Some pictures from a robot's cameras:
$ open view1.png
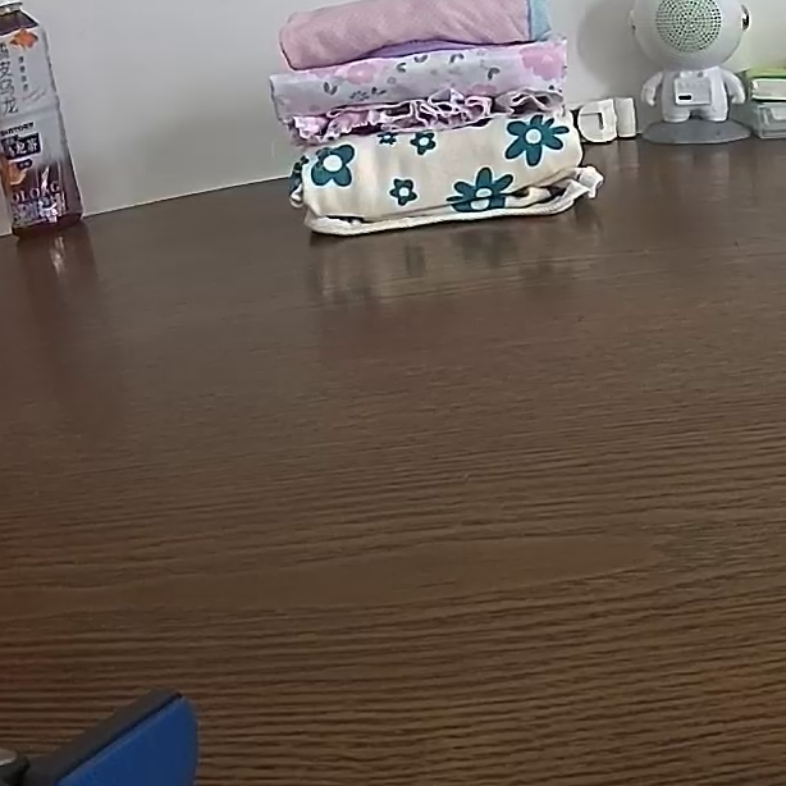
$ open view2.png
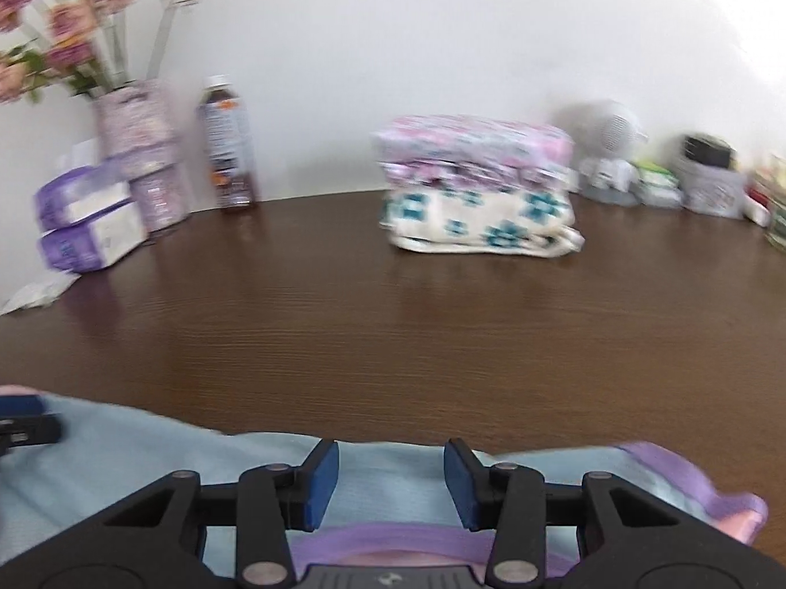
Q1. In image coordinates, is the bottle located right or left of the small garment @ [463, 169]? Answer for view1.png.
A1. left

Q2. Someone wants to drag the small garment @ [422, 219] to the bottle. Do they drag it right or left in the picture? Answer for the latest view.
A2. left

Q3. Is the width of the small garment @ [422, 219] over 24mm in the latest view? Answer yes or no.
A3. Yes

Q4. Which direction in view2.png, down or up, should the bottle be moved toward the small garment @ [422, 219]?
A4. down

